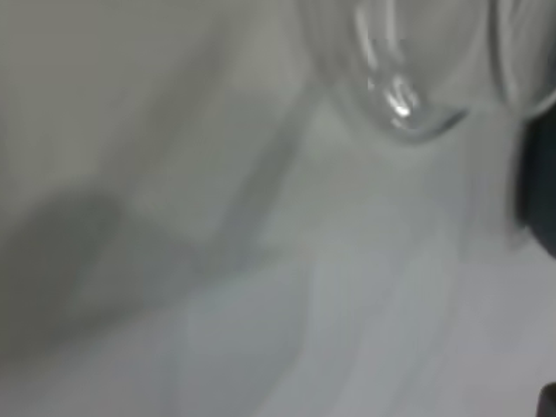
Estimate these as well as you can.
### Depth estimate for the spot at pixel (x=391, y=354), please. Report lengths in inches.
About 8.1 in

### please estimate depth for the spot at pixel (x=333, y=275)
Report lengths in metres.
About 0.165 m

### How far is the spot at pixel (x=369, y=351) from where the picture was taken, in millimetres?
About 193 mm

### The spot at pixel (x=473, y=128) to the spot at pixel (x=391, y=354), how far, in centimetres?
About 5.8 cm

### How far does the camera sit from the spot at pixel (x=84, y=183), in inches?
About 3.9 in

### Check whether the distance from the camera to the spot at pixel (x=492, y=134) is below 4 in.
No

